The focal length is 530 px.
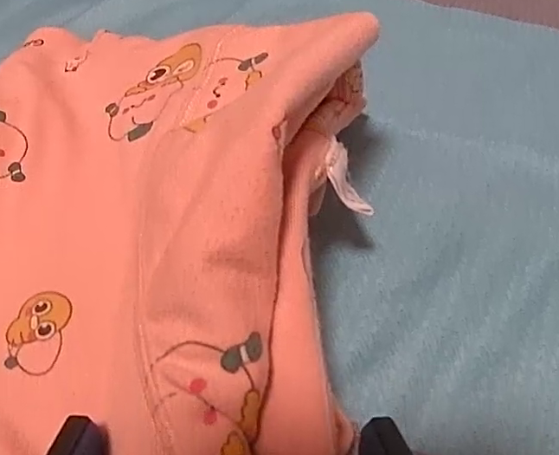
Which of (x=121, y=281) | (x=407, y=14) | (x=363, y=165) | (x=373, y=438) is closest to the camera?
(x=373, y=438)

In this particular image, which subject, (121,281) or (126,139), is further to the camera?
(126,139)

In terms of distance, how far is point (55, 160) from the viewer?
182 millimetres

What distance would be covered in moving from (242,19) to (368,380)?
0.220 m

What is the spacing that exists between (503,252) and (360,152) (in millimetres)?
66

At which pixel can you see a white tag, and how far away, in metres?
(343,183), 0.150 metres

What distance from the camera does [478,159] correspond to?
19.2cm

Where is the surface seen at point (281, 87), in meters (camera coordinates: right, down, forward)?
(0.001, -0.034, 0.128)

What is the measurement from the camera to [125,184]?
165 mm

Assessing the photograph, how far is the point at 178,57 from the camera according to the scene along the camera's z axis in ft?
0.650

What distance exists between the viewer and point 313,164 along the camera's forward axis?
137mm

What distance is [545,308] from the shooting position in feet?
0.478

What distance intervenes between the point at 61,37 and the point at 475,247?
208 mm

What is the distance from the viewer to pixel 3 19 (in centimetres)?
35.1

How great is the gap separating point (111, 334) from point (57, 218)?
2.37 inches

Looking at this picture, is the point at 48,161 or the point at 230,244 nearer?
the point at 230,244

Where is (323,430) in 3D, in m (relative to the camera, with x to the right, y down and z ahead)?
(0.009, 0.041, 0.103)

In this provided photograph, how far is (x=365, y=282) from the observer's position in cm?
15.7
